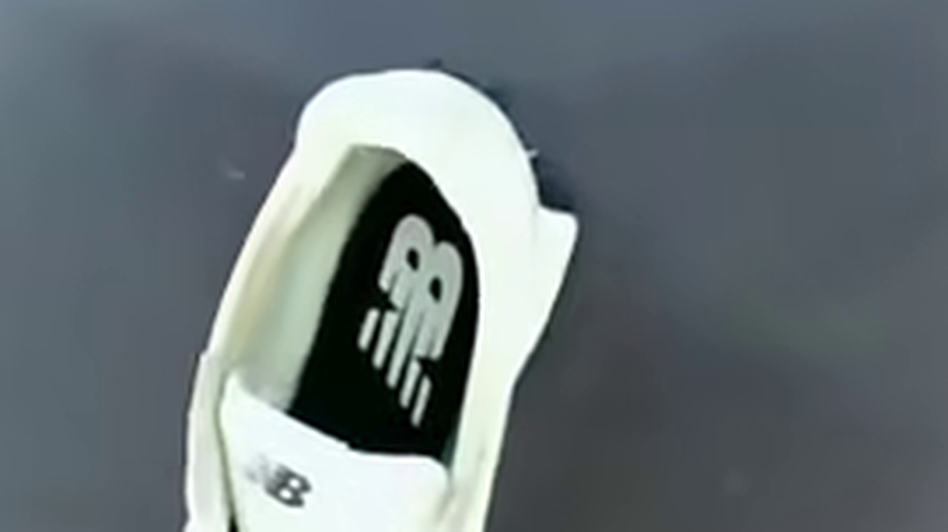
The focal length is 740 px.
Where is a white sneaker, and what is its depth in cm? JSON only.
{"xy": [393, 281], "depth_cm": 22.8}
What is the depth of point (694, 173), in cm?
26.1
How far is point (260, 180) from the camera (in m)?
0.277
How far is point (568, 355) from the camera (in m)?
0.264
